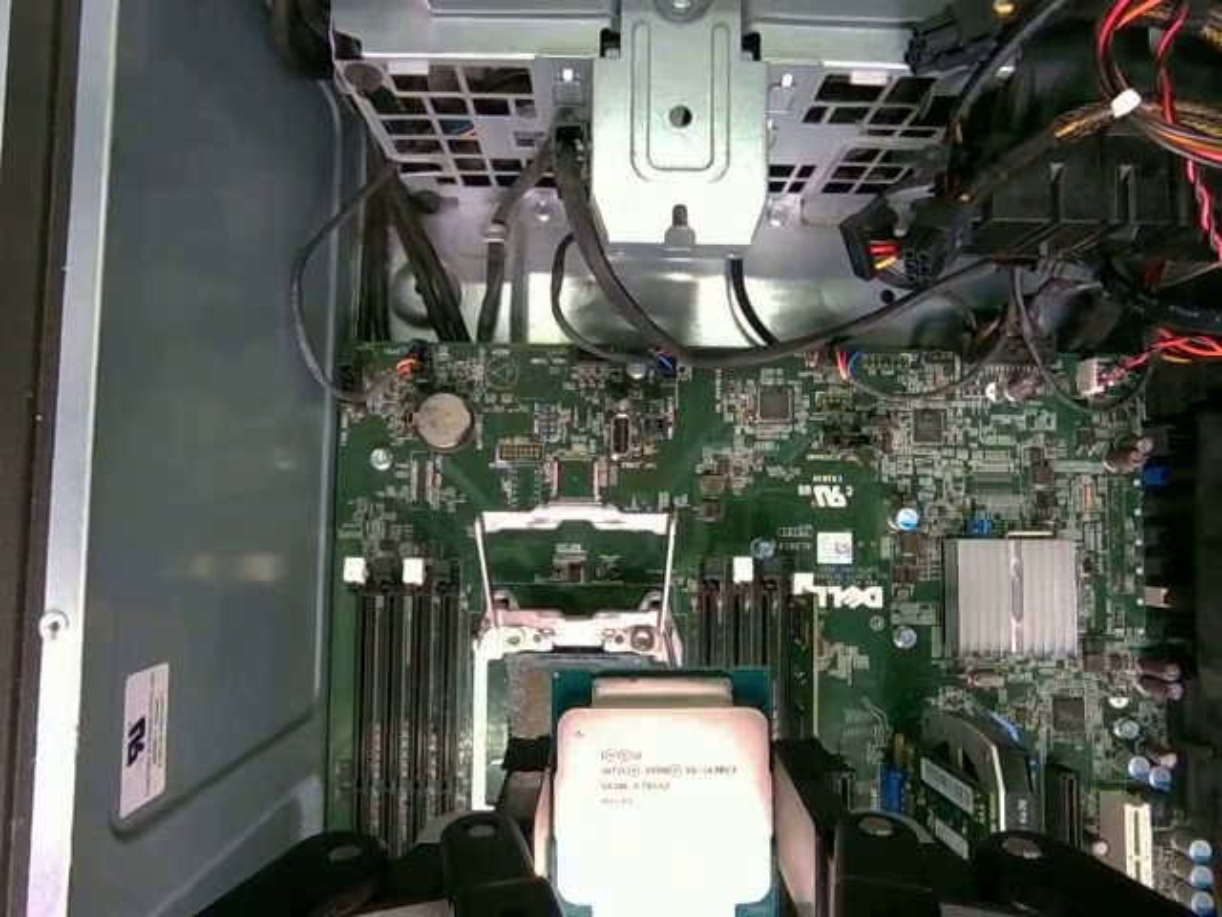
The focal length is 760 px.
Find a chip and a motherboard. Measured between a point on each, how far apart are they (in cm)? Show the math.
Chip: pixel (774, 396), depth ≈ 28.3 cm
Motherboard: pixel (923, 562), depth ≈ 27.9 cm
Difference in the image plane ≈ 8.3 cm
Depth difference = 28.3 - 27.9 = 0.4 cm
Distance = sqrt(difference in the image plane^2 + depth difference^2) = sqrt(8.3^2 + 0.4^2) = 8.3 cm
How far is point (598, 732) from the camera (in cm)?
14.6
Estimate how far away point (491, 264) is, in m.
0.299
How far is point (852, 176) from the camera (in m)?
0.279
